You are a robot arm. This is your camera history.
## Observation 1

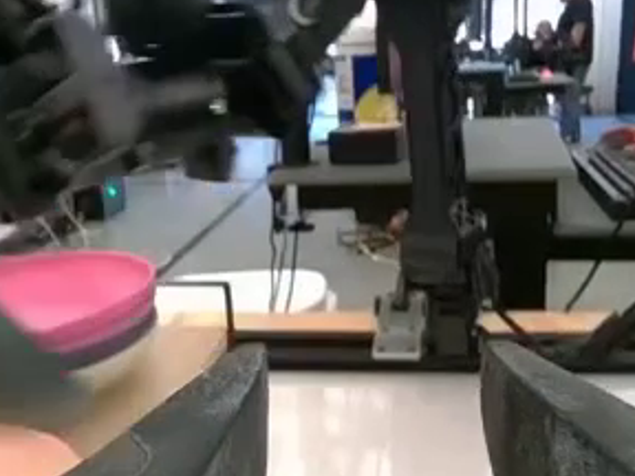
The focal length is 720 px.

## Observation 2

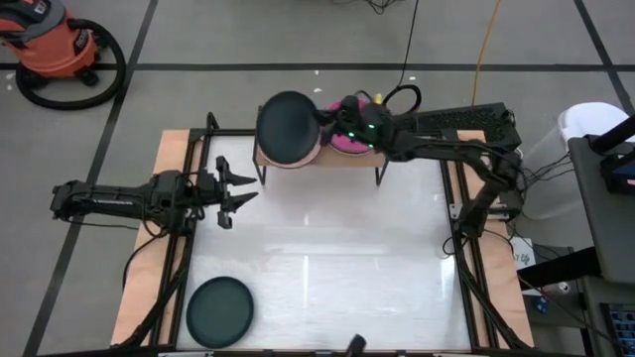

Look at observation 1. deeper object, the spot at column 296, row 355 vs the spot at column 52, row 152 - The spot at column 296, row 355
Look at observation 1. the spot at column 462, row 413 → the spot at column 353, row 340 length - 0.181 m
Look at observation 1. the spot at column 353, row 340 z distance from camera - 0.817 m
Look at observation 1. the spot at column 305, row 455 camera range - 0.611 m
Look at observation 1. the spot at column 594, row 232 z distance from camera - 1.014 m
